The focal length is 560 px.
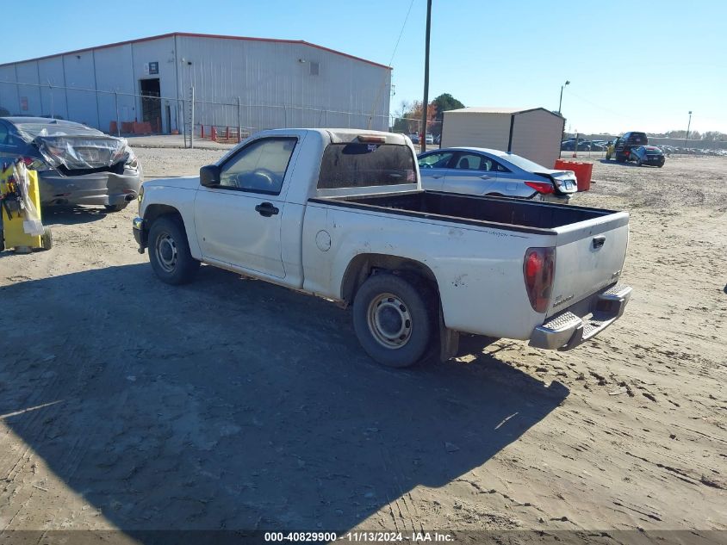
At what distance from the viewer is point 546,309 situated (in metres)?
3.78

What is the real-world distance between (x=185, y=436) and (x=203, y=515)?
0.79m

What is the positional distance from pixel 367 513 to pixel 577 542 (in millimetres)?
1068

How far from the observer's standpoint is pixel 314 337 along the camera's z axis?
523cm

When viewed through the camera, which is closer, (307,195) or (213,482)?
(213,482)

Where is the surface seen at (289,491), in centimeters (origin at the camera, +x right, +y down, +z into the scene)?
(-41, 122, 309)

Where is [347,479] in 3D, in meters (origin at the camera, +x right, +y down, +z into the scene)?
(-0.09, 1.20, 3.21)

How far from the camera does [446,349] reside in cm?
425

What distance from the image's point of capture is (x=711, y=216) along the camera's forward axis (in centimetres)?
1427

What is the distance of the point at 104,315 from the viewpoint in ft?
18.4

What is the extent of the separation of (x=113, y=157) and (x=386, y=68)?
151 ft

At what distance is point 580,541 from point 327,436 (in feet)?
5.22

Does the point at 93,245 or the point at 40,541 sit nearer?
the point at 40,541

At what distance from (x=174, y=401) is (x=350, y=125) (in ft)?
152

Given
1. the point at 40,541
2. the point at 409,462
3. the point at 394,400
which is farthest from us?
the point at 394,400

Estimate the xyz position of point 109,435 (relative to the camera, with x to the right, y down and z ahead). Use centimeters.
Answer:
(-162, 104, 356)

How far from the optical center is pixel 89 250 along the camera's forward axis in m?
8.13

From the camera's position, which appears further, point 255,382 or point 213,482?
point 255,382

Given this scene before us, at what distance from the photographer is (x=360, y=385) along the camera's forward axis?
434cm

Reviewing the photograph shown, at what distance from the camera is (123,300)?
6.08 m

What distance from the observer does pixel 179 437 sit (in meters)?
3.55

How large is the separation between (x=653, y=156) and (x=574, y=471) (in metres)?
38.5

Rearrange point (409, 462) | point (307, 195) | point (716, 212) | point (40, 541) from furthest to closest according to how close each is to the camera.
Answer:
1. point (716, 212)
2. point (307, 195)
3. point (409, 462)
4. point (40, 541)
